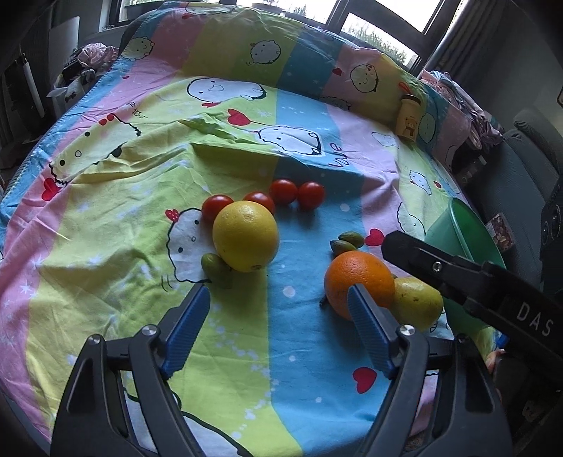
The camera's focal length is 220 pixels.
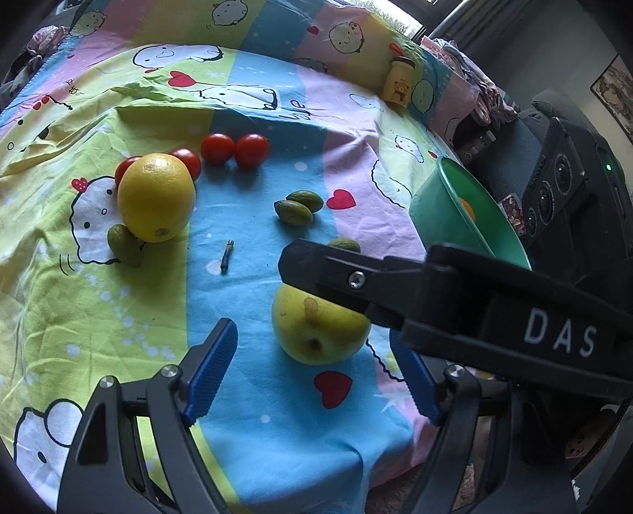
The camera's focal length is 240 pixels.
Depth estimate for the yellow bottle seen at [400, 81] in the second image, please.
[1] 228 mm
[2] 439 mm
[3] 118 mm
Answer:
2
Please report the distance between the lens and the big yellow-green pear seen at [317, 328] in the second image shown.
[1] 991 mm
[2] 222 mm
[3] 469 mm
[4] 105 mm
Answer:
4
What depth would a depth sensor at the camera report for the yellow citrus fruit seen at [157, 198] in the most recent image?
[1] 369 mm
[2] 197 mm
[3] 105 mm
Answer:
3
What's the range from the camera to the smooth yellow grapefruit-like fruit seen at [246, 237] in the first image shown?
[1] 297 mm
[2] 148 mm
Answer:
2
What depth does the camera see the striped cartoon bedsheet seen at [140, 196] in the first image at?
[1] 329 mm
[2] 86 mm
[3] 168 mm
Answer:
3
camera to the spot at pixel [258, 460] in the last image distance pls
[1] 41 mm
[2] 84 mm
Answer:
2
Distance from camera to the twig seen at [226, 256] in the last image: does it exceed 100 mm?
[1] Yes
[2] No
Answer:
1
